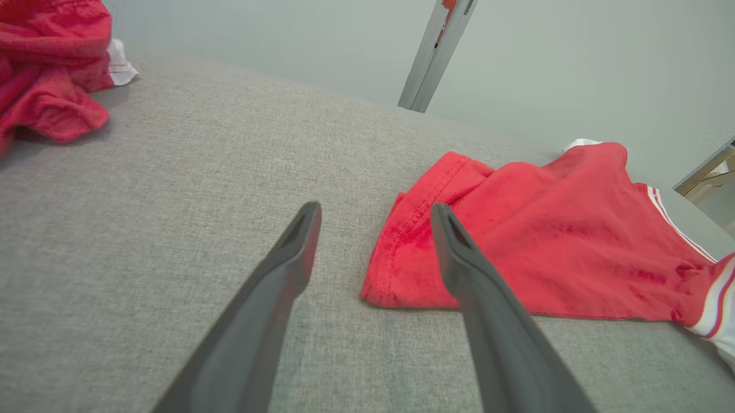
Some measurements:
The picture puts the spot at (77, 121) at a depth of 6.6 inches.
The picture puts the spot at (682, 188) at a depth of 37.2 inches.
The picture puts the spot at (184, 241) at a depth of 5.9 inches.
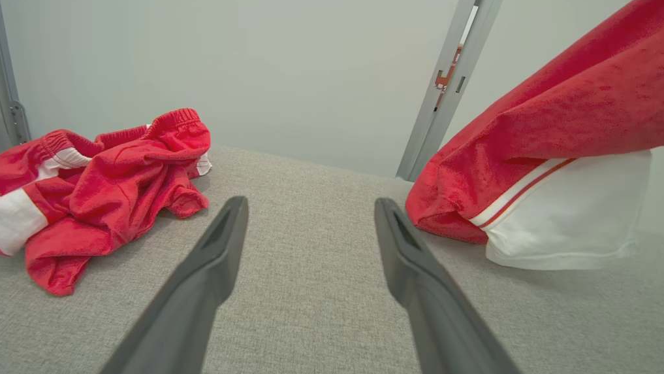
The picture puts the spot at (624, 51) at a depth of 9.7 inches.
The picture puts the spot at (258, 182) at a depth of 14.9 inches.
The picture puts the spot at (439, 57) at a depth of 27.2 inches.
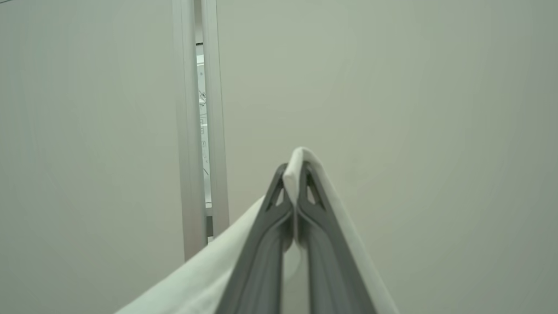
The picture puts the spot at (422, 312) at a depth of 16.6 inches.
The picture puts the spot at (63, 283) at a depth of 20.4 inches.
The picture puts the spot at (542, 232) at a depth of 16.2 inches.
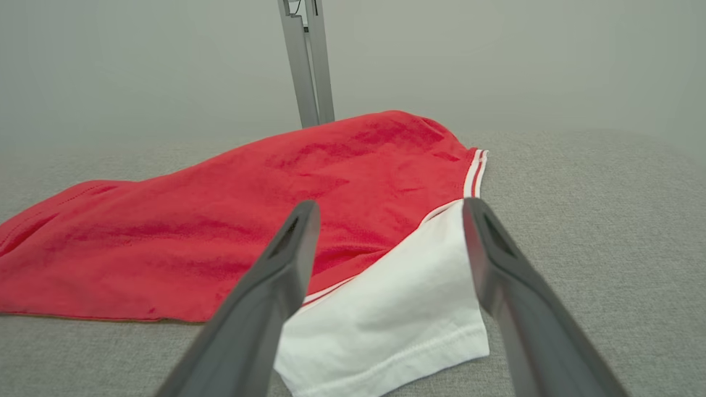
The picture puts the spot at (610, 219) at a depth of 11.6 inches.
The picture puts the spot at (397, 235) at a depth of 11.0 inches.
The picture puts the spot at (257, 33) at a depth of 26.7 inches.
